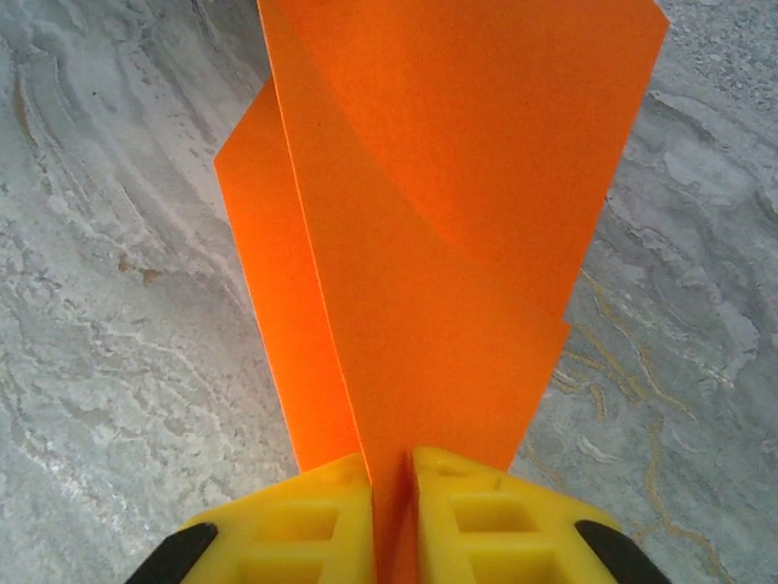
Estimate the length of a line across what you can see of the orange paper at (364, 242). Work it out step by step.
Real size ≈ 9.0 cm
Edge pixels: (225, 197), (563, 307)
Size in pixels = √((563 - 225)² + (307 - 197)²) = 355 px
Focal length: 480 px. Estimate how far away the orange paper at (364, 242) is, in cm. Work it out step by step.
Depth = focal length × real size / size in pixels = 480 × 9.0 / 355 = 12.2 cm
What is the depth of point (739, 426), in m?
0.11
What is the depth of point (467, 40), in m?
0.14
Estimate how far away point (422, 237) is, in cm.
11.8
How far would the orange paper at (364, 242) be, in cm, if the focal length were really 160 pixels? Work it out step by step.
Depth = focal length × real size / size in pixels = 160 × 9.0 / 355 = 4.1 cm
